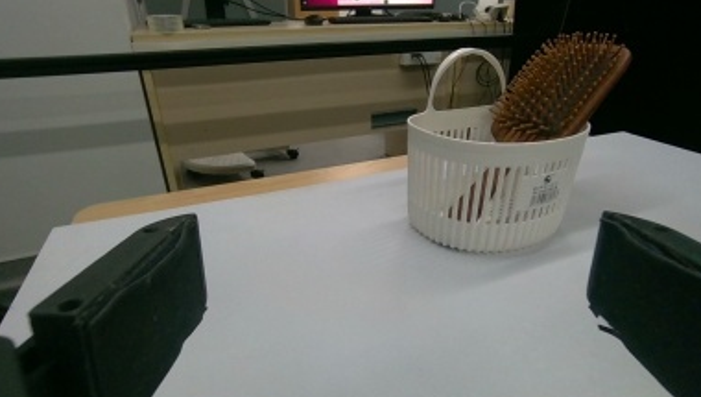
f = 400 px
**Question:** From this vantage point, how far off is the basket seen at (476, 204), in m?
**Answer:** About 0.319 m

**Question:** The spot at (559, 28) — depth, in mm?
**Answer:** About 1242 mm

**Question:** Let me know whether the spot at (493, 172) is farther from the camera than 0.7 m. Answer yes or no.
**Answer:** No

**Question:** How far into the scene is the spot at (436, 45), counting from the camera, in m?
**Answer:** About 1.282 m

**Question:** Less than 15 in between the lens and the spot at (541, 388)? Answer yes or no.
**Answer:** Yes

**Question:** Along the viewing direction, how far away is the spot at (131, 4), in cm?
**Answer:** About 134.4 cm

